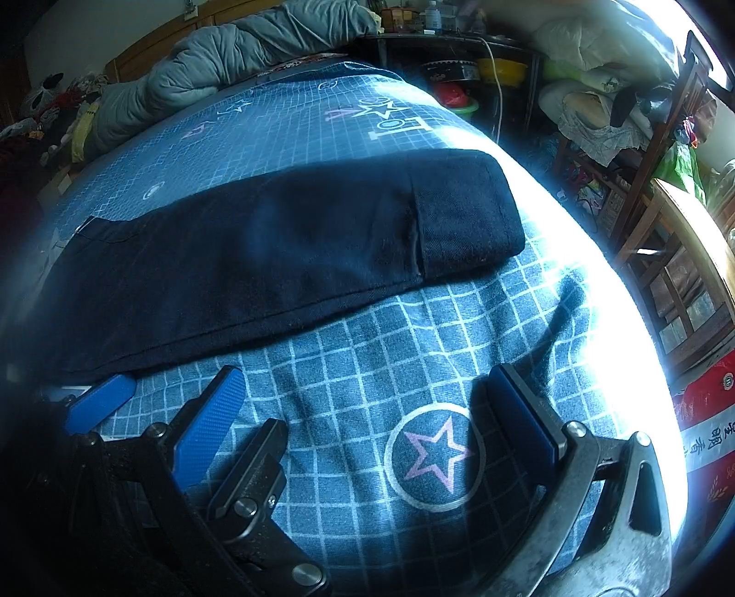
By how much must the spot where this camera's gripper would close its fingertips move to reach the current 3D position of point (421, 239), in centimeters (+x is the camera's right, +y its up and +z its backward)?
(2.6, 6.4, -0.1)

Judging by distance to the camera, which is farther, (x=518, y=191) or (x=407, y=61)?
(x=407, y=61)

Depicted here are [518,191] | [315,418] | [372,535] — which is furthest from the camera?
[518,191]

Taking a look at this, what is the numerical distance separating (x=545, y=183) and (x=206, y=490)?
136.6cm

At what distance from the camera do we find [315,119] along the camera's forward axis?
1.004ft

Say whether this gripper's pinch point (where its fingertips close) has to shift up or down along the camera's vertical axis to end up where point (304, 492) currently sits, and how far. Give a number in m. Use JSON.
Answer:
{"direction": "down", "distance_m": 0.038}

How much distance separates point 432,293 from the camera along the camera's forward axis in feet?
0.431

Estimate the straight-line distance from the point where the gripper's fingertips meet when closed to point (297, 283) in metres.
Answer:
0.053

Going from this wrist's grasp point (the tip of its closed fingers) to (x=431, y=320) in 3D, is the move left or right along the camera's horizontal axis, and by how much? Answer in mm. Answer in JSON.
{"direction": "right", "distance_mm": 29}

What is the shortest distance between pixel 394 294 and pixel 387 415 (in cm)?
5.4

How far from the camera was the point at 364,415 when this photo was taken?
0.104m

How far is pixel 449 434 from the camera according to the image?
95mm

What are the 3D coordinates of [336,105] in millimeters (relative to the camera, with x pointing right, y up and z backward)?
(-38, 268, -333)

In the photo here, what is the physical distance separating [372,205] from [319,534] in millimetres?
152

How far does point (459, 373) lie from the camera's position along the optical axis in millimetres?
109

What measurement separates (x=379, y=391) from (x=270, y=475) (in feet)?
0.174

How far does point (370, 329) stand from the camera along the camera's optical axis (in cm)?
12.4

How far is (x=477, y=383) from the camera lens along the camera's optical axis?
0.347 feet

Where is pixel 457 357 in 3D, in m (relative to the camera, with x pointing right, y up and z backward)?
(0.039, -0.025, -0.113)

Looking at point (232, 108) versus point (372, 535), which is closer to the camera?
point (372, 535)

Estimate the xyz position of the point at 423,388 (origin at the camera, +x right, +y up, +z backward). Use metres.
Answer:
(0.023, -0.035, -0.106)

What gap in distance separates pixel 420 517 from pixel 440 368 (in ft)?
0.199

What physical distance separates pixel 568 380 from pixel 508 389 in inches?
1.34

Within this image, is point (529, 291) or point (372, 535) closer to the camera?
point (372, 535)

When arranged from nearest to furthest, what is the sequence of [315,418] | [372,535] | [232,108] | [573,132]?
[372,535] → [315,418] → [232,108] → [573,132]

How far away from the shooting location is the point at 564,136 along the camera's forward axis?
76.5 centimetres

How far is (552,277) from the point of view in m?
0.123
